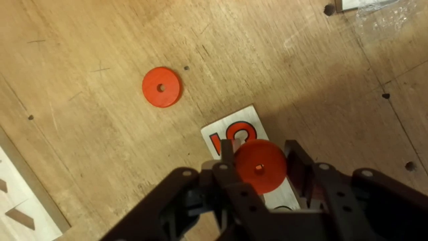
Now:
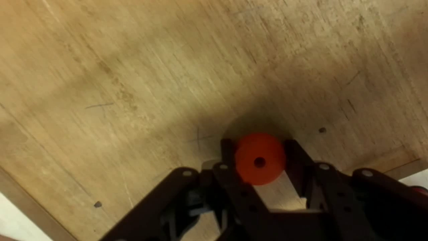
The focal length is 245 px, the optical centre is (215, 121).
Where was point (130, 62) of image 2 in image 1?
[57, 11]
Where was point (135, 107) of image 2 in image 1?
[59, 44]
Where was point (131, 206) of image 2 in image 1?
[54, 120]
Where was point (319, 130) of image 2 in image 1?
[184, 67]
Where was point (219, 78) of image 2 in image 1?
[114, 25]
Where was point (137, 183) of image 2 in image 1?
[58, 102]
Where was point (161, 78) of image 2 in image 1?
[76, 24]
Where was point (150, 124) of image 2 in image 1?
[68, 56]
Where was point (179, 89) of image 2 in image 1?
[88, 32]
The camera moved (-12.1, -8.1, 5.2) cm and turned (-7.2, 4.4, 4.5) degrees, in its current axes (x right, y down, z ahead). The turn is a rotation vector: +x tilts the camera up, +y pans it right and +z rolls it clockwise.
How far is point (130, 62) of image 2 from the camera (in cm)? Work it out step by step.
Same point in image 1: (57, 11)
Lens distortion: small
With the camera's turn undone = (57, 11) rotated by (7.2, -4.4, -4.5) degrees = (6, -21)
Shift in x = 6 - 130 = -124 px
Pixels from centre = 6 - 215 = -209 px
Depth = (focal length * move right - pixels from centre * move ahead) / shift = (245 * (-12.1) - (-209) * 5.2) / (-124) = (-2964.5 - (-1086.8)) / (-124) = -1877.7 / (-124) = 15.1 cm
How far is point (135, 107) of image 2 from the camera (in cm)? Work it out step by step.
Same point in image 1: (59, 44)
Lens distortion: small
With the camera's turn undone = (59, 44) rotated by (7.2, -4.4, -4.5) degrees = (15, 18)
Shift in x = 15 - 135 = -120 px
Pixels from centre = 15 - 215 = -200 px
Depth = (focal length * move right - pixels from centre * move ahead) / shift = (245 * (-12.1) - (-200) * 5.2) / (-120) = (-2964.5 - (-1040)) / (-120) = -1924.5 / (-120) = 16.0 cm
